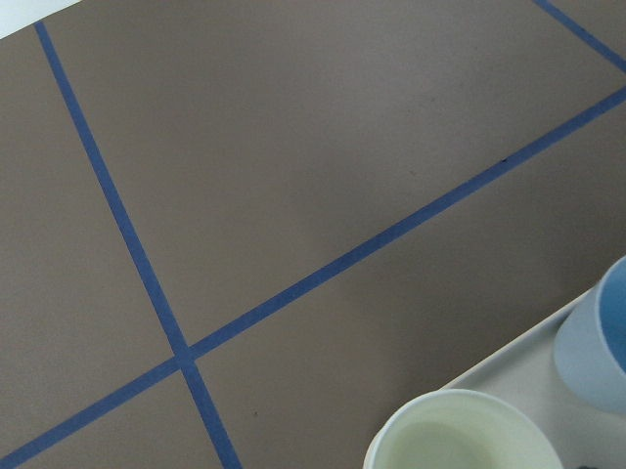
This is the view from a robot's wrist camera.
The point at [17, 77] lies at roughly 17 in from the camera.
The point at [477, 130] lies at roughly 14 in from the camera.
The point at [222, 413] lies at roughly 11 in from the camera.
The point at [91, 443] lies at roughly 11 in from the camera.
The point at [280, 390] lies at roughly 11 in from the camera.
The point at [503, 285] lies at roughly 12 in from the camera.
